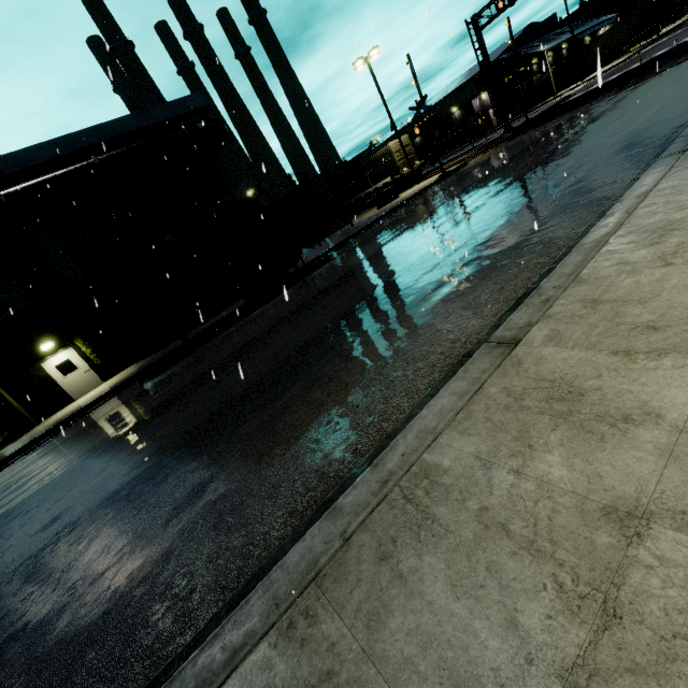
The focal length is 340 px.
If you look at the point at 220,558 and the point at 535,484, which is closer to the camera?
the point at 535,484

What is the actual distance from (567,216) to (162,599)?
7759 mm

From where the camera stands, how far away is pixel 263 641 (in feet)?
6.40

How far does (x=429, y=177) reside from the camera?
2903cm

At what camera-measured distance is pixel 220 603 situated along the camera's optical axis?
266 cm

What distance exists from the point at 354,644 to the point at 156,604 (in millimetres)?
2255

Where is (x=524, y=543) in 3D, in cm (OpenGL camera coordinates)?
(90, -100, -172)

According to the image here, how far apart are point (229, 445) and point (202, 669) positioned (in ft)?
10.3

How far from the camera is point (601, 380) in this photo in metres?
2.34

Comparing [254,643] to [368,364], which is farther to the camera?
[368,364]

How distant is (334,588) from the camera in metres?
2.01

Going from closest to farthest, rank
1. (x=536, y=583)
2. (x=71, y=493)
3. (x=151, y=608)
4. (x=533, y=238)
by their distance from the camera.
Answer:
(x=536, y=583), (x=151, y=608), (x=533, y=238), (x=71, y=493)

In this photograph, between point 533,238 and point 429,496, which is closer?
point 429,496

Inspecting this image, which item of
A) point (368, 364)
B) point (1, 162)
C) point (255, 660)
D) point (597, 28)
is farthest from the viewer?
point (597, 28)

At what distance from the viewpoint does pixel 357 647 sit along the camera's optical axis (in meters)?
1.69

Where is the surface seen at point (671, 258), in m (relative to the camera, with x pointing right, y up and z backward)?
(2.95, 0.77, -3.10)

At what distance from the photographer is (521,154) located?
1576 cm

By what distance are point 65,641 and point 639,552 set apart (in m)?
4.59

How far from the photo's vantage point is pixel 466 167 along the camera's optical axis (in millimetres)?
24297

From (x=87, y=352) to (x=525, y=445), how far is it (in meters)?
21.3

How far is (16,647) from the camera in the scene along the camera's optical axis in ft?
11.3

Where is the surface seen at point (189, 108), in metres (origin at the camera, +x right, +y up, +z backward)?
(-8.51, 13.01, -18.97)

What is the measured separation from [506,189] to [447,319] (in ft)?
26.5
